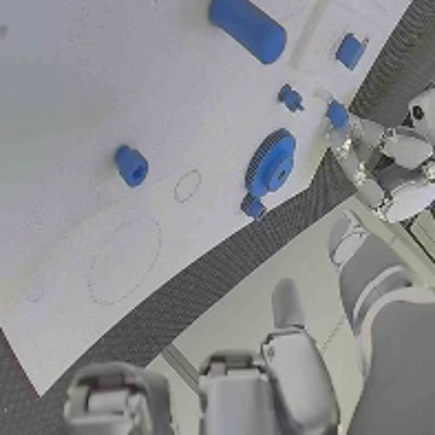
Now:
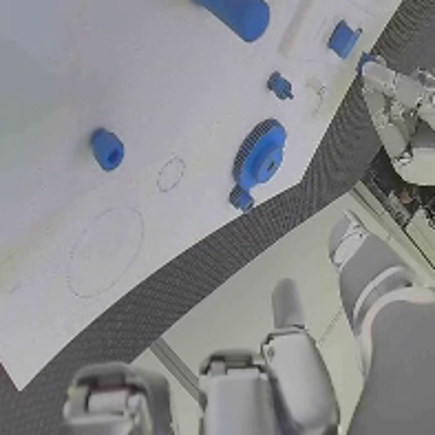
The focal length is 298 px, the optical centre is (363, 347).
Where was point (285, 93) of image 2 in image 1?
[296, 105]
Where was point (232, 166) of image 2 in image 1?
[245, 176]
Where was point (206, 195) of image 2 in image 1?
[220, 204]
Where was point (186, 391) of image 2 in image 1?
[195, 395]
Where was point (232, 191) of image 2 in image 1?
[244, 199]
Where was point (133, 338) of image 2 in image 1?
[148, 343]
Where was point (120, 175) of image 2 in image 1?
[142, 189]
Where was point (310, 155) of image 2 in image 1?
[317, 163]
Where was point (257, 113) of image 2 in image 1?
[268, 125]
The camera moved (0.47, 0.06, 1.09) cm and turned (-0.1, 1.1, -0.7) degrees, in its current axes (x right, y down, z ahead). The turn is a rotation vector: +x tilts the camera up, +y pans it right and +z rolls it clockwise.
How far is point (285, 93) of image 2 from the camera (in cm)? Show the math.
Match in image 1: (296, 105)
Lens distortion: too large to triangulate
Depth by eye: about 20.3 cm
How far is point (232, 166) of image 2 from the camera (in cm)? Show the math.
Match in image 1: (245, 176)
Lens distortion: too large to triangulate
Depth by eye: about 24.0 cm
